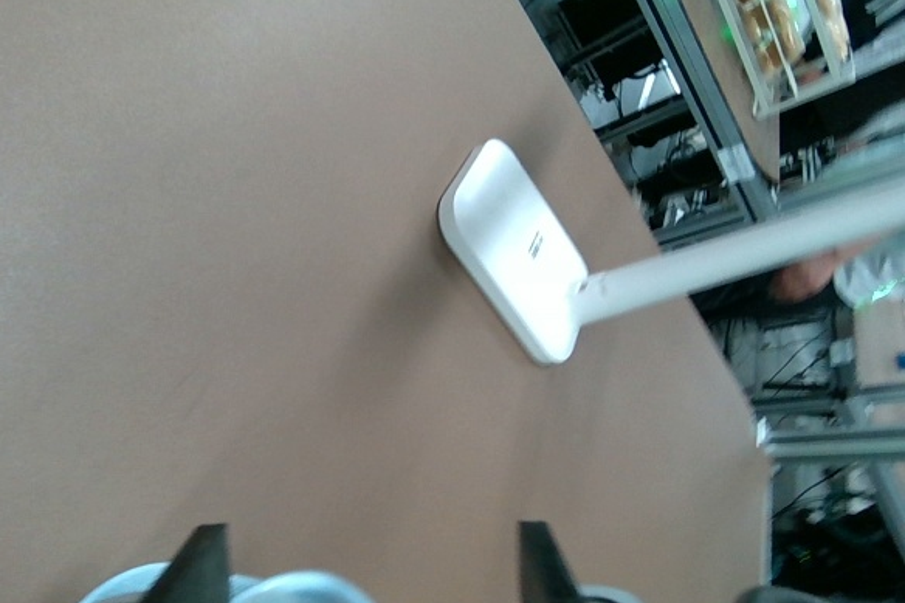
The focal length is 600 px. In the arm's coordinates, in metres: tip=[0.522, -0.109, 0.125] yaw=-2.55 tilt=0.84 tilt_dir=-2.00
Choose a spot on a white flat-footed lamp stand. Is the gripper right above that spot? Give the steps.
White flat-footed lamp stand: at (510, 250)
Where the gripper would land: (174, 526)
Offset right in the picture ≈ 0.233 m
Offset up in the picture ≈ 0.188 m
Picture right, in the arm's axes = (cos(yaw), sin(yaw)) = (cos(-2.55), sin(-2.55)) = (-0.830, -0.558)
Picture up, in the arm's axes = (-sin(yaw), cos(yaw)) = (0.558, -0.830)
Move = offset right · picture right + offset up · picture up = 0.233 · (-0.830, -0.558) + 0.188 · (0.558, -0.830) = (-0.088, -0.286) m
Target = tip + move = (0.522, -0.109) + (-0.088, -0.286) = (0.434, -0.395) m
Distance to move = √((-0.088)² + (-0.286)²) = 0.299 m
Lined up (within 0.02 m)? 0.299 ≥ 0.02, so no
